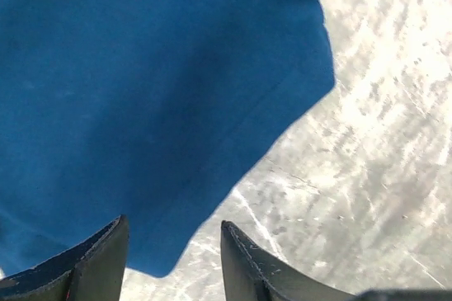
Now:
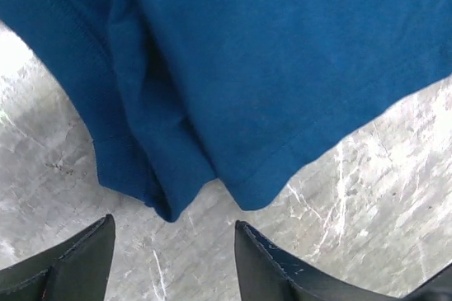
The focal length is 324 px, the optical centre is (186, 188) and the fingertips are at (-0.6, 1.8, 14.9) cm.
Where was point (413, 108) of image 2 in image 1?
[313, 129]
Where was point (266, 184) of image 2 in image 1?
[164, 249]
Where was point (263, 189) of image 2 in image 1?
[162, 255]
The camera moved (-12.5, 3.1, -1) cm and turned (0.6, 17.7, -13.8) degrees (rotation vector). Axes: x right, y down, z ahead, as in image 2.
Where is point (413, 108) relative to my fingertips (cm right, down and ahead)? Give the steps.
In image 1: (313, 129)
Lens distortion: small
Corrected for the turn = (313, 129) rotated by (-0.6, -17.7, 13.8) degrees = (217, 155)
Shift in x = 217 − 413 = -196 px
Pixels from centre = 217 − 186 = 31 px
Depth = (focal length × move right − pixels from centre × move ahead) / shift = (324 × (-12.5) − 31 × (-1)) / (-196) = (-4050 − (-31)) / (-196) = -4019 / (-196) = 20.5 cm
Right of the camera = (x − centre x) × depth / focal length = (413 − 186) × 20.5 / 324 = 14.4 cm
Down from the camera = (y − centre y) × depth / focal length = (108 − 188) × 20.5 / 324 = -5.1 cm
Offset = (right, down, depth) − fingertips = (14.4, -5.1, 20.5) − (-0.6, 1.8, 14.9) = (15.0, -6.9, 5.6) cm
Between the fingers? no
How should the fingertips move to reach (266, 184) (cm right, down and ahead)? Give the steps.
In image 1: (164, 249)
Lens distortion: small
Corrected for the turn = (164, 249) rotated by (-0.6, -17.7, 13.8) degrees = (43, 237)
Shift in x = 43 − 266 = -223 px
Pixels from centre = 43 − 186 = -143 px
Depth = (focal length × move right − pixels from centre × move ahead) / shift = (324 × (-12.5) − (-143) × (-1)) / (-223) = (-4050 − 143) / (-223) = -4193 / (-223) = 18.8 cm
Right of the camera = (x − centre x) × depth / focal length = (266 − 186) × 18.8 / 324 = 4.6 cm
Down from the camera = (y − centre y) × depth / focal length = (184 − 188) × 18.8 / 324 = -0.2 cm
Offset = (right, down, depth) − fingertips = (4.6, -0.2, 18.8) − (-0.6, 1.8, 14.9) = (5.2, -2.0, 3.9) cm
Between the fingers? no
